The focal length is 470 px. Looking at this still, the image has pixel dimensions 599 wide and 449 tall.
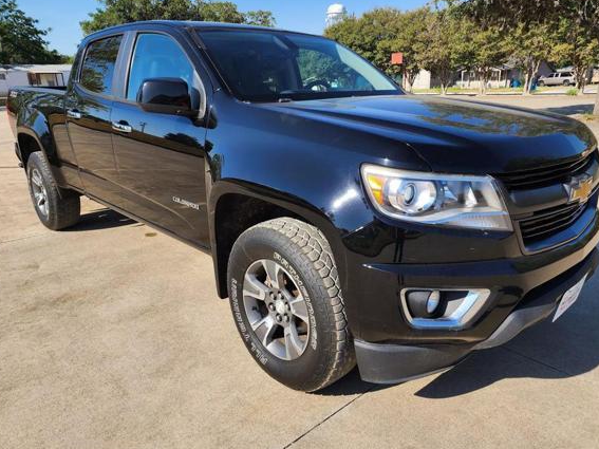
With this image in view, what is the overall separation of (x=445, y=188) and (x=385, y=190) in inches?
8.6

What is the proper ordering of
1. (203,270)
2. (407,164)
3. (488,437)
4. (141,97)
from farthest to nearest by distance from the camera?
(203,270) > (141,97) > (488,437) > (407,164)

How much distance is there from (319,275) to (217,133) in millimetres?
986

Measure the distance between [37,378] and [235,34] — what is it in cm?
231

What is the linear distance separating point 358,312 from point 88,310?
2.12m

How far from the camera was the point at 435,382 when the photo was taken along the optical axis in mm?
2383

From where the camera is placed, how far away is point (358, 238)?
1.75 m

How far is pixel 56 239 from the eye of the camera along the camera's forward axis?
4579 mm

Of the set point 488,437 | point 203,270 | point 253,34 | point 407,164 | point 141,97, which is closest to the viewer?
point 407,164

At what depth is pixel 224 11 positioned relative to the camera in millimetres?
38660

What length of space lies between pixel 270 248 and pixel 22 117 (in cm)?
392

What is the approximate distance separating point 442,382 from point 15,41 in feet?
210

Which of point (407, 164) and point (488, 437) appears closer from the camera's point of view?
point (407, 164)

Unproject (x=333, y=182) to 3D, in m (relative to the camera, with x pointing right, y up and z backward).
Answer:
(0.13, 0.17, -1.83)

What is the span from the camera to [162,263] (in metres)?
3.93

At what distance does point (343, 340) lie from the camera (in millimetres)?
1951

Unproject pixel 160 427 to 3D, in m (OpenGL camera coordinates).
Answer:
(-0.62, -0.90, -2.09)

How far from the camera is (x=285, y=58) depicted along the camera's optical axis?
121 inches

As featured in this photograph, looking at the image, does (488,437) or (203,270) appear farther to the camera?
(203,270)

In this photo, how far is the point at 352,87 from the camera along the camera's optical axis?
10.4 ft

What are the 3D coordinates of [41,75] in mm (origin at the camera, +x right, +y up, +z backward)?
(-27777, 16070, -50731)

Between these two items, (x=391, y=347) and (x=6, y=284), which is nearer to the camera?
(x=391, y=347)

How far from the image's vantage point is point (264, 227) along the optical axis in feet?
7.11
